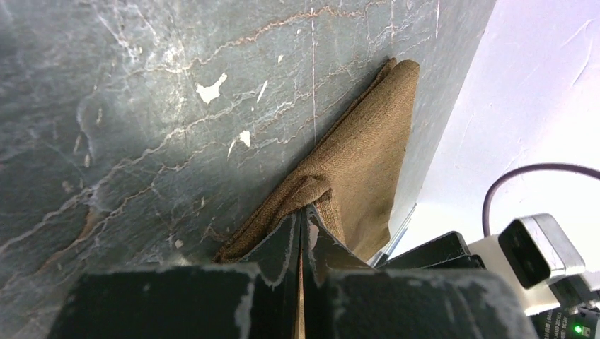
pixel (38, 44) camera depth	5.3 cm.
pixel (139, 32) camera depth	6.5 cm.
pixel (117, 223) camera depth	7.9 cm.
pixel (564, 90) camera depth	52.5 cm.
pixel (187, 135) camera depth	8.7 cm.
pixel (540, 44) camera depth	52.0 cm.
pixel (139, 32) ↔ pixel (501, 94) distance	66.4 cm.
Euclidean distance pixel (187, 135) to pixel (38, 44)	3.8 cm.
